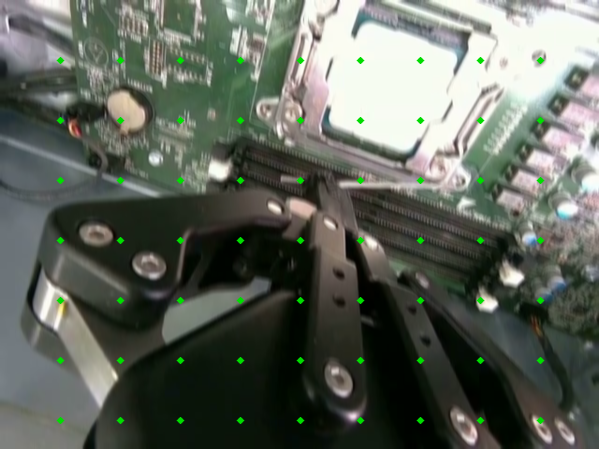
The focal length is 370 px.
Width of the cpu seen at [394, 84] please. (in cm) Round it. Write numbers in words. Five centimetres.
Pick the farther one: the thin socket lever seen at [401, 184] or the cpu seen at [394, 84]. The thin socket lever.
